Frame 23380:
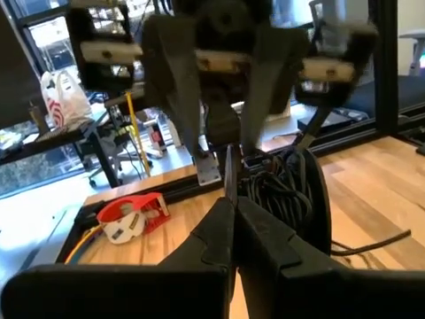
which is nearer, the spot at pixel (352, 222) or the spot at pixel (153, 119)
The spot at pixel (352, 222)
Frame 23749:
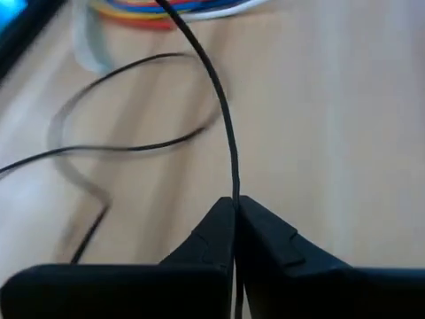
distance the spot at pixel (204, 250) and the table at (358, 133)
106 mm
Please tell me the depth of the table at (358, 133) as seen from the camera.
136 mm
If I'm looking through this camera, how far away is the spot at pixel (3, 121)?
209 mm
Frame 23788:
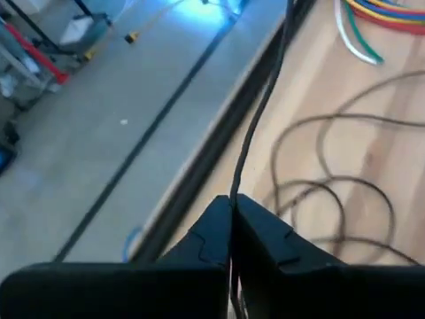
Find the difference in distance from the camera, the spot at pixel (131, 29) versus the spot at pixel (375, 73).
2326 mm
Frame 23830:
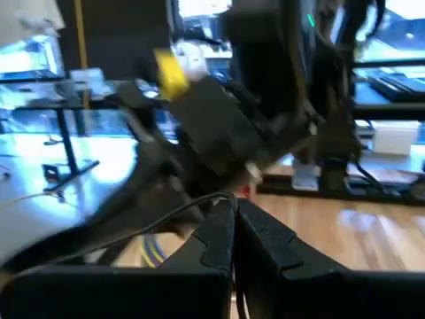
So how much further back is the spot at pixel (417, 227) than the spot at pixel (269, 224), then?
442 mm
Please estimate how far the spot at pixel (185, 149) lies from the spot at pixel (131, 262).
329 mm
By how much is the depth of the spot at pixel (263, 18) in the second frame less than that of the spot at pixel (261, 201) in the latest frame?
423 mm
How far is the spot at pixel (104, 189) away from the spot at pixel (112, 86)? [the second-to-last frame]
964 mm
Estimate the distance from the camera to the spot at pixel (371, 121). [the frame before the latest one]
283 mm
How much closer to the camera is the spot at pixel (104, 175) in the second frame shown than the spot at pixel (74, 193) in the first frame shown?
2850 mm
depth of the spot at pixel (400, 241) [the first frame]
390 mm
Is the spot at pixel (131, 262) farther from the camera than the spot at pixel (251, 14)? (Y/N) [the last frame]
Y
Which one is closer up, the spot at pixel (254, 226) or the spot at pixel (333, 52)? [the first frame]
The spot at pixel (254, 226)
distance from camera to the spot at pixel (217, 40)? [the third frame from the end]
202 mm
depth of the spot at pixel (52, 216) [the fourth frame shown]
2163 mm
